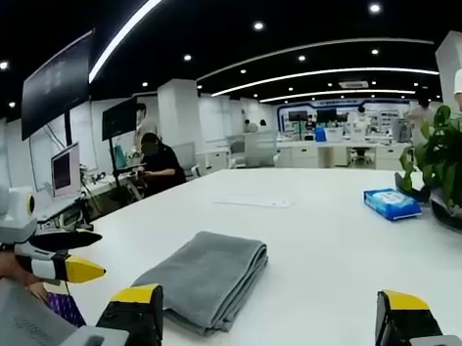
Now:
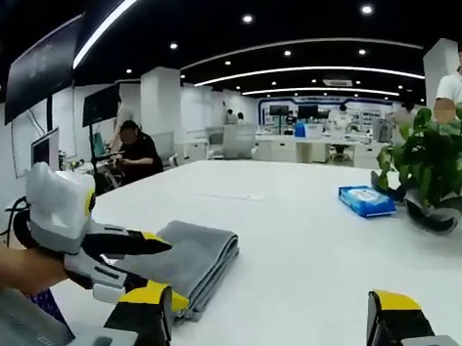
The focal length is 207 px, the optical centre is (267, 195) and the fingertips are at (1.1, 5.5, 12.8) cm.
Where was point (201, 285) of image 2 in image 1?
[231, 296]
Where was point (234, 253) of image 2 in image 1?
[263, 262]
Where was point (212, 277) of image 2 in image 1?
[242, 286]
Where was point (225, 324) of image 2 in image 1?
[253, 333]
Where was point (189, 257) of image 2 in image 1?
[217, 268]
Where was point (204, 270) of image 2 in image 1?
[233, 280]
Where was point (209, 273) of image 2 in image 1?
[240, 283]
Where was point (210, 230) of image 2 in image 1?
[238, 239]
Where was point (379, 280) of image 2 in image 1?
[406, 282]
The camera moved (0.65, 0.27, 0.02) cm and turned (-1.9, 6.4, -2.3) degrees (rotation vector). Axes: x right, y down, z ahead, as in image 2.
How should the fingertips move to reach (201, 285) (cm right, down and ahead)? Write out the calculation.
In image 1: (231, 296)
Lens distortion: too large to triangulate
Depth by eye ≈ 24.6 cm
Right of the camera ≈ -8.8 cm
Down from the camera ≈ 12.0 cm
Offset = (right, down, depth) − fingertips = (-8.8, 12.0, 24.6) − (1.1, 5.5, 12.8) = (-9.9, 6.5, 11.8) cm
Would the fingertips close on that exact spot? no
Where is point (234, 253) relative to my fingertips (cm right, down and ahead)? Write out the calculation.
In image 1: (263, 262)
Lens distortion: small
Corrected for the turn = (263, 262) rotated by (1.9, -6.4, 2.3) degrees = (237, 254)
Parallax in x = 237 − 234 = 3 px, too small to triangulate
Depth by eye ≈ 34.6 cm
Right of the camera ≈ -5.7 cm
Down from the camera ≈ 10.1 cm
Offset = (right, down, depth) − fingertips = (-5.7, 10.1, 34.6) − (1.1, 5.5, 12.8) = (-6.8, 4.6, 21.8) cm
Would the fingertips close on that exact spot? no
